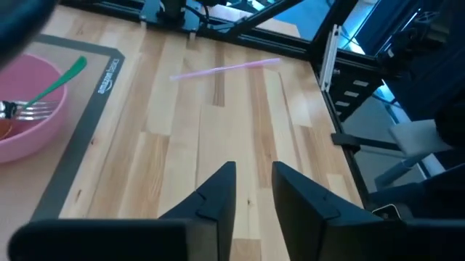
The silver fork at (17, 109) is at a depth of 292 mm.
The left-right offset of the silver fork at (17, 109) with respect to the end effector is 282 mm left.
Centering the tool tip on the green-handled utensil at (62, 76) calls for a sideways translation of 221 mm left.
The forward offset of the green-handled utensil at (62, 76) from the gripper's fingertips along the approach axis is 195 mm.
Seen from the hand camera, aiming at the green-handled utensil at (62, 76) calls for a shift up.
